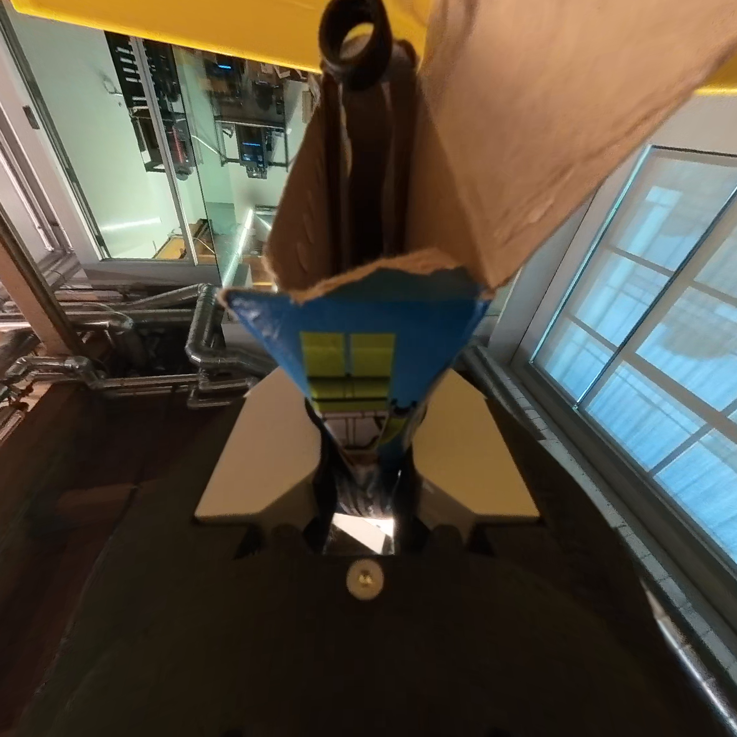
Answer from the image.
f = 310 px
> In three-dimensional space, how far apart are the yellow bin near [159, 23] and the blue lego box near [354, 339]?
0.7 ft
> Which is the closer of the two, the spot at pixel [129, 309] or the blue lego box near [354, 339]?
the blue lego box near [354, 339]
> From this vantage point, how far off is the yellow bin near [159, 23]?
0.5 ft
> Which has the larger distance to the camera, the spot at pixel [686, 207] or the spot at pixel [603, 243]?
the spot at pixel [603, 243]
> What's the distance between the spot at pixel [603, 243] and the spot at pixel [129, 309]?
15.2 ft
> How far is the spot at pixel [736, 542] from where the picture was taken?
6.5 ft
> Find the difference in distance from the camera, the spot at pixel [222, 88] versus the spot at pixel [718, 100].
7.3 ft
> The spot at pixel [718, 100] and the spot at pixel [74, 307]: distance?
16.8 ft
